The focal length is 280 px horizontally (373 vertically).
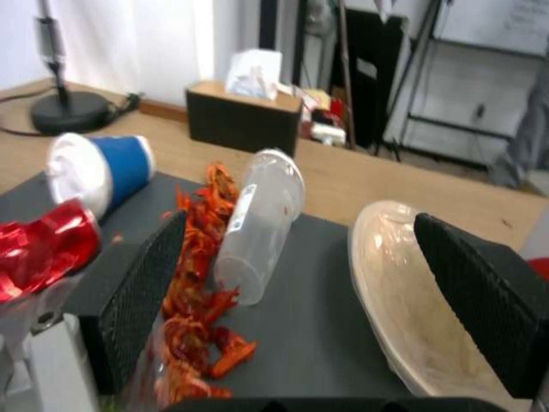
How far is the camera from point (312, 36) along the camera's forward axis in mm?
1537

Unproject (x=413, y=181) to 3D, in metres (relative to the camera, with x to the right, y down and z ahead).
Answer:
(0.278, -0.038, 0.554)

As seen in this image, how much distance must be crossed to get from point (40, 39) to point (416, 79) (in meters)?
2.446

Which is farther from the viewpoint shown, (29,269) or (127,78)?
(127,78)

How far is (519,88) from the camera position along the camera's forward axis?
7.177ft

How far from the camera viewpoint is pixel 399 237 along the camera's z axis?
340mm

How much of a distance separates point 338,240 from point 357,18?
2.295 m

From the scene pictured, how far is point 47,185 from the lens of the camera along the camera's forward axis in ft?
1.404

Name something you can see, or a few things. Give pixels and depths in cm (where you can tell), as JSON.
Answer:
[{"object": "beige paper bowl", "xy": [400, 286], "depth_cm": 32.1}, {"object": "clear plastic cup", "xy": [260, 226]}]

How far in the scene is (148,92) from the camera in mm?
656

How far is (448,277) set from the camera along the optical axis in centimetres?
10.0

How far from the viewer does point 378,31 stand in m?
2.236

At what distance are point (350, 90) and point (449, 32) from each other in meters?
0.790

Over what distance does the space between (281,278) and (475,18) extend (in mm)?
2338

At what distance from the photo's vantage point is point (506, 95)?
2.230 meters

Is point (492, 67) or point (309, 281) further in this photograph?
point (492, 67)

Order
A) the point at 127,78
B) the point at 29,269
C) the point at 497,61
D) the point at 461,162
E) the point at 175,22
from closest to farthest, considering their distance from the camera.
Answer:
the point at 29,269, the point at 175,22, the point at 127,78, the point at 497,61, the point at 461,162

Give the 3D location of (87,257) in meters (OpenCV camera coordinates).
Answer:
(-0.213, 0.043, 0.314)
